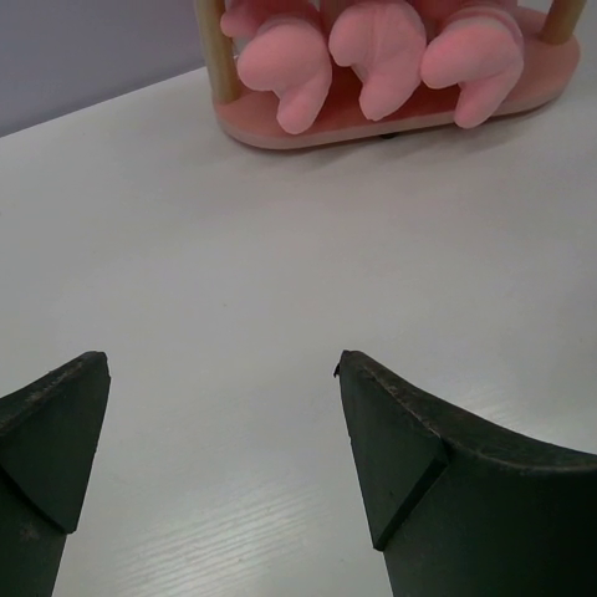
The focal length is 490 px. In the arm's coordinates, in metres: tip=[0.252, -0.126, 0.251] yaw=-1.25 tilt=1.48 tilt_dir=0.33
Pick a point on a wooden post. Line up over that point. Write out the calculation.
Wooden post: pixel (218, 46)
Spot straight below the gripper: (284, 511)
Offset right in the image: about -0.034 m
Offset up in the image: about 0.411 m
Image right, in the arm's axes = (cos(yaw), sin(yaw)) = (cos(-1.25), sin(-1.25)) = (0.315, -0.949)
Image up, in the arm's axes = (-sin(yaw), cos(yaw)) = (0.949, 0.315)
Move = offset right * image right + offset up * image up = -0.034 * (0.315, -0.949) + 0.411 * (0.949, 0.315) = (0.379, 0.162) m
Goal = tip + move = (0.252, -0.126) + (0.379, 0.162) = (0.631, 0.036) m
Distance to move = sqrt(0.379^2 + 0.162^2) = 0.412 m
Lined up already (within 0.02 m)? 0.412 >= 0.02, so no
